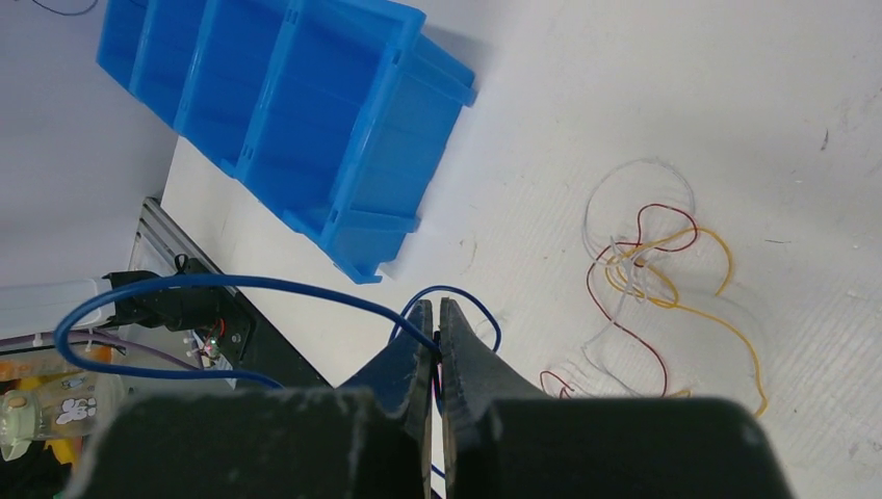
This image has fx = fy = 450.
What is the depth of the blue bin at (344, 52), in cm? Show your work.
Real span ≈ 18.1 cm
Opposite edges: (262, 90), (435, 168)
Apparent span = √((435 − 262)² + (168 − 90)²) = 190 px
Depth = focal length × real span / apparent span = 450 × 18.1 / 190 = 42.9 cm
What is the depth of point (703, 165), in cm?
31.9
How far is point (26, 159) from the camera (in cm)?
68.5
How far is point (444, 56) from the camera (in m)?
0.379
